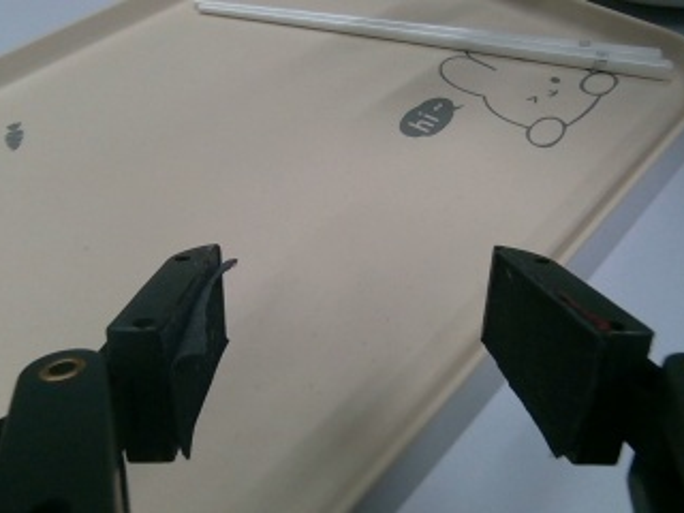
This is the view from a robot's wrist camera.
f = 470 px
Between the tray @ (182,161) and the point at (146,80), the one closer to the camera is the tray @ (182,161).
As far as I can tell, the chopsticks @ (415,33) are 11.3 inches from the camera.
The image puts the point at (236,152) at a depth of 9.6 inches.
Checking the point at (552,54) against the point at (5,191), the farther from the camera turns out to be the point at (552,54).
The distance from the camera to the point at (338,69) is 10.9 inches.
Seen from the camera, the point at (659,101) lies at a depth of 10.1 inches.
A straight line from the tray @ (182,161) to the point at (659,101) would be 10.1 inches long.
